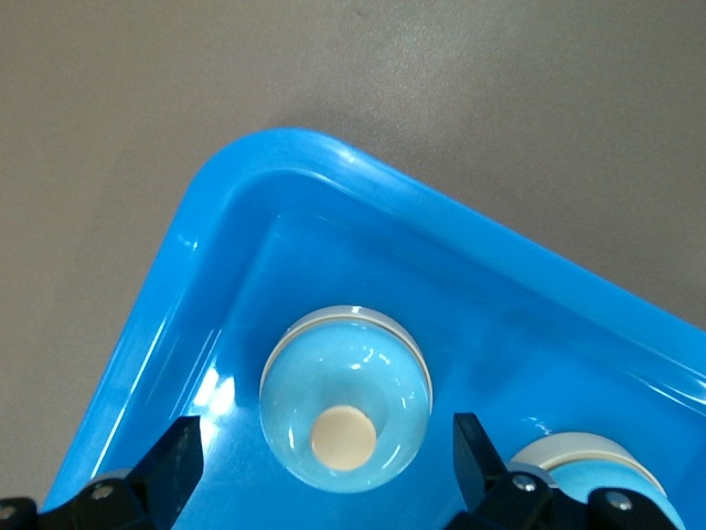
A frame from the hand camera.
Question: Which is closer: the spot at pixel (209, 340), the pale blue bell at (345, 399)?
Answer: pale blue bell at (345, 399)

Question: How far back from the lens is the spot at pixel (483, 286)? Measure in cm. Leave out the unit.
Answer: 15.6

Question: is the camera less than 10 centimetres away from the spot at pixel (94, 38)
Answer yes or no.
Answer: no

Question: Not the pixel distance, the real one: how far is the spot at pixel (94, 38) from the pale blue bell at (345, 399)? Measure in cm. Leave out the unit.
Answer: 16.2

